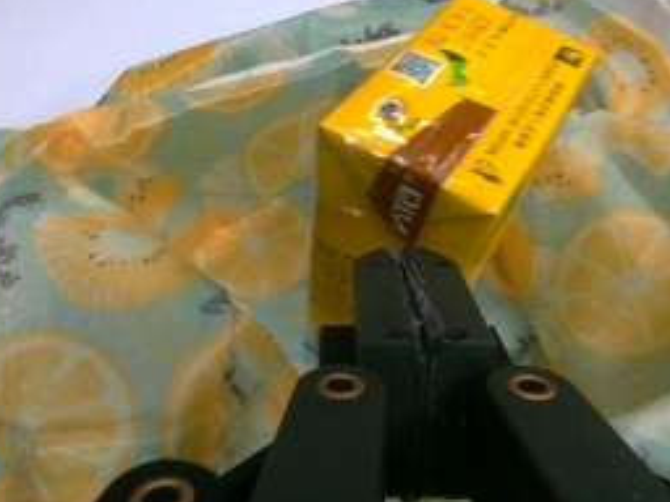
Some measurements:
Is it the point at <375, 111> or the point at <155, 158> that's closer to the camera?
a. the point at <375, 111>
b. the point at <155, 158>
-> a
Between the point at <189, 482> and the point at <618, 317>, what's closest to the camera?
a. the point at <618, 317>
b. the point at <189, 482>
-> b
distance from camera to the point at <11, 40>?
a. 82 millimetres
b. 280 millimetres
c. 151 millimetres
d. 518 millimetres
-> b
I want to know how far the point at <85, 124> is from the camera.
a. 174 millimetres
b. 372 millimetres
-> a
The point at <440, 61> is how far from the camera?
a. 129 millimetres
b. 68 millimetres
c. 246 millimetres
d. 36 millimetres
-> a
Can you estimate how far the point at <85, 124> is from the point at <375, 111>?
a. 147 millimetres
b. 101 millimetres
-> b
